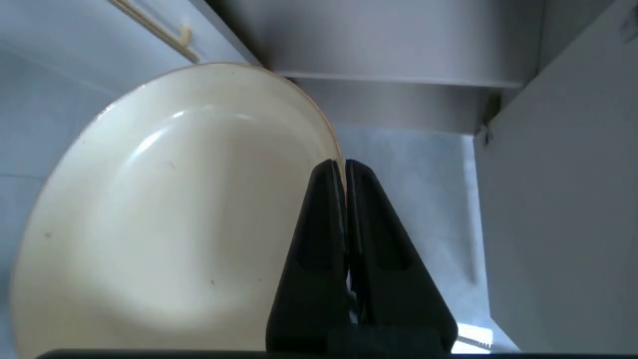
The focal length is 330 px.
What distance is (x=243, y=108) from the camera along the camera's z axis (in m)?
0.17

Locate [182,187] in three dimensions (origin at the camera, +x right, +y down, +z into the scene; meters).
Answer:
(-0.071, 0.005, 0.172)

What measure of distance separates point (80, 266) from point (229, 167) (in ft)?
0.27

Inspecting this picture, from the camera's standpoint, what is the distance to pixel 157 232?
0.17m

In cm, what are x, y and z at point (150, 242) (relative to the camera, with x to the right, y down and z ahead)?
(-8.5, 3.3, 16.5)

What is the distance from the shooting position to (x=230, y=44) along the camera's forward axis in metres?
0.41

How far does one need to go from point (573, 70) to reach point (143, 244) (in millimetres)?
368

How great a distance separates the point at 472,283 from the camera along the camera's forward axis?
813 millimetres

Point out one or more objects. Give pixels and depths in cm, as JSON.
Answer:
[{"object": "plate", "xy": [170, 219], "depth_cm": 16.8}]

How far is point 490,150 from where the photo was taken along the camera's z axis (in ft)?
1.75

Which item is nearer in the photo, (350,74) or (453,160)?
(350,74)

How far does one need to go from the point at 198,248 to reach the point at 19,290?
7.1 cm

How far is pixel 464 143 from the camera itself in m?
0.83

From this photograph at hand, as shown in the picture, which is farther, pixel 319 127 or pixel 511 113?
pixel 511 113

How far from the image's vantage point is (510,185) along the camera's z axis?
447 mm

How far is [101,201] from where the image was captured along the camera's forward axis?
0.535ft

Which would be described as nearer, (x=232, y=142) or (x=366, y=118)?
(x=232, y=142)

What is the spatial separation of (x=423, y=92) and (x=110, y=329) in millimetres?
734
